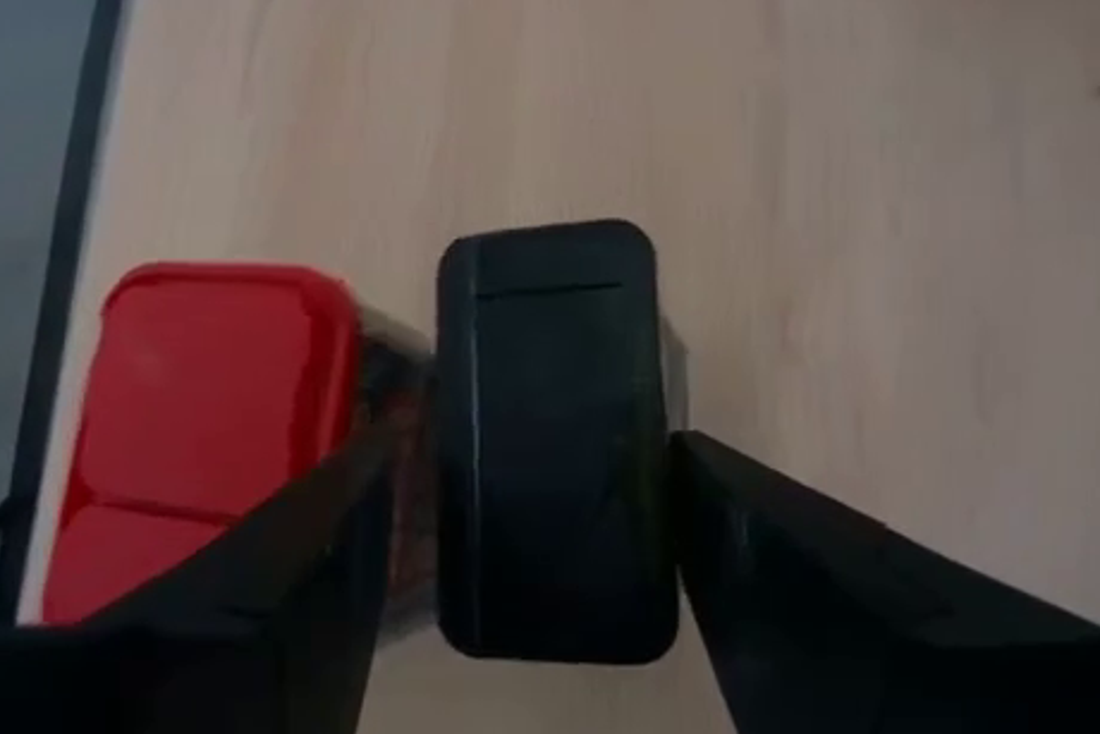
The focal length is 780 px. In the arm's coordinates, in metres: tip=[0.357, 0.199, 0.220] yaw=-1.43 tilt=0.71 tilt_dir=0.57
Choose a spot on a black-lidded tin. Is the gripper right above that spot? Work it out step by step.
Black-lidded tin: pixel (553, 433)
Where the gripper would land: (540, 468)
Gap right in the picture ≈ 0.005 m
Gap up in the picture ≈ 0.003 m
Picture right, in the arm's axes = (cos(yaw), sin(yaw)) = (cos(-1.43), sin(-1.43)) = (0.140, -0.990)
Picture up, in the arm's axes = (-sin(yaw), cos(yaw)) = (0.990, 0.140)
Move = gap right * picture right + gap up * picture up = 0.005 * (0.140, -0.990) + 0.003 * (0.990, 0.140) = (0.004, -0.005) m
Goal = tip + move = (0.357, 0.199) + (0.004, -0.005) = (0.361, 0.194) m
Distance to move = sqrt(0.004^2 + (-0.005)^2) = 0.006 m
Lined up (within 0.02 m)? 0.006 < 0.02, so yes
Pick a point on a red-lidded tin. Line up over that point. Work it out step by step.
Red-lidded tin: pixel (197, 421)
Where the gripper would land: (540, 468)
Gap right in the picture ≈ -0.047 m
Gap up in the picture ≈ 0.007 m
Picture right, in the arm's axes = (cos(yaw), sin(yaw)) = (cos(-1.43), sin(-1.43)) = (0.140, -0.990)
Picture up, in the arm's axes = (-sin(yaw), cos(yaw)) = (0.990, 0.140)
Move = gap right * picture right + gap up * picture up = -0.047 * (0.140, -0.990) + 0.007 * (0.990, 0.140) = (0.000, 0.048) m
Goal = tip + move = (0.357, 0.199) + (0.000, 0.048) = (0.357, 0.247) m
Distance to move = sqrt(0.000^2 + 0.048^2) = 0.048 m
Lined up before moving (within 0.02 m)? 0.048 >= 0.02, so no
